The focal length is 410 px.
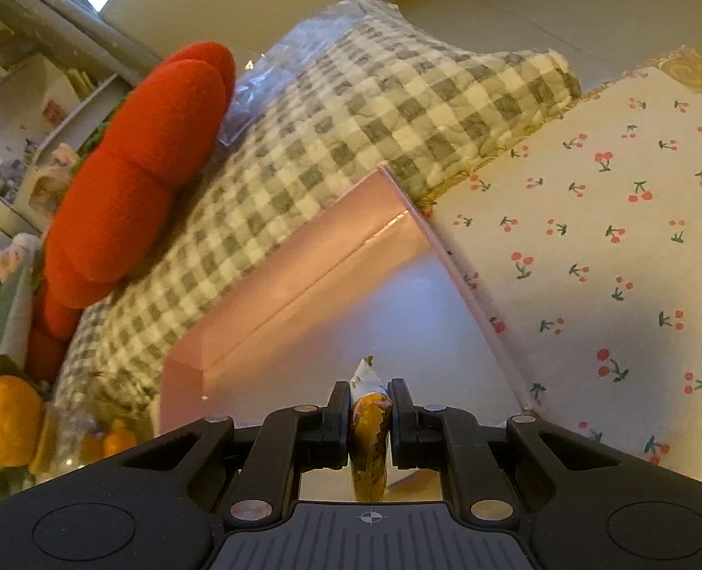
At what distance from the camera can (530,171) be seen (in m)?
0.244

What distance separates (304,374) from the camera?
0.928ft

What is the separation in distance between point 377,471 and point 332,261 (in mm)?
224

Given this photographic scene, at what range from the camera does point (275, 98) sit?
0.440 meters

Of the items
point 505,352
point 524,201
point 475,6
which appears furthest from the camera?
point 475,6

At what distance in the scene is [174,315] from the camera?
37.7cm

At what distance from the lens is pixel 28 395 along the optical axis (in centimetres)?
31.3

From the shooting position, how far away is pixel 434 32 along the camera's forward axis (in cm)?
127.5

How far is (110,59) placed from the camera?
1469mm

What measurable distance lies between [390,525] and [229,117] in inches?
20.69

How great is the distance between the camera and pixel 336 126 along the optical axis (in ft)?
1.006

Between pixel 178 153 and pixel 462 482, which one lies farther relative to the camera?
pixel 178 153

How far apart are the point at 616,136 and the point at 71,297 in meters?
0.550

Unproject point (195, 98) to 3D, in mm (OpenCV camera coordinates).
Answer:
(-154, -182, 353)

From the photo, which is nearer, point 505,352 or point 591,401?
point 591,401

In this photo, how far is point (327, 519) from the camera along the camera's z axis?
0.055 metres

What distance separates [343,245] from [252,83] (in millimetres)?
349

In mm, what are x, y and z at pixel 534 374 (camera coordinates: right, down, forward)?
(89, 43, 182)

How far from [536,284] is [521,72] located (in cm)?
16.8

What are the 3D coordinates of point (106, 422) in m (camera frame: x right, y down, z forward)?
(-0.267, 0.146, 0.369)

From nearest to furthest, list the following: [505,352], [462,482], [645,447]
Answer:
[462,482], [645,447], [505,352]

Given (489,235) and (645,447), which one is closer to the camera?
(645,447)

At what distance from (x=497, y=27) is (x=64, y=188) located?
127.0 centimetres
